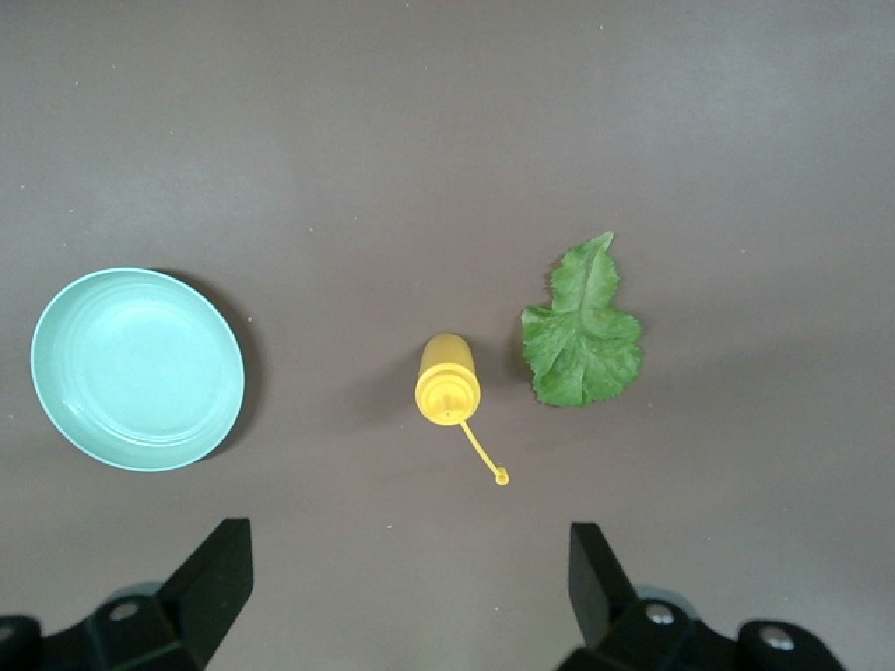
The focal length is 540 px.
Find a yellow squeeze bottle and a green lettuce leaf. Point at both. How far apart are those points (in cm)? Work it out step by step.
Yellow squeeze bottle: pixel (448, 378), depth ≈ 38.7 cm
Green lettuce leaf: pixel (581, 333), depth ≈ 52.0 cm
Gap across the image ≈ 13.1 cm
Depth gap = 52.0 − 38.7 = 13.3 cm
Straight-line distance = √(gap across the image² + depth gap²) = √(13.1² + 13.3²) = 18.7 cm
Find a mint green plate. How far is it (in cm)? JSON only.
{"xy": [139, 369], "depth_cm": 52.5}
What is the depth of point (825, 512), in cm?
57.0
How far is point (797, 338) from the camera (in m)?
0.532
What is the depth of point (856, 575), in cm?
58.5
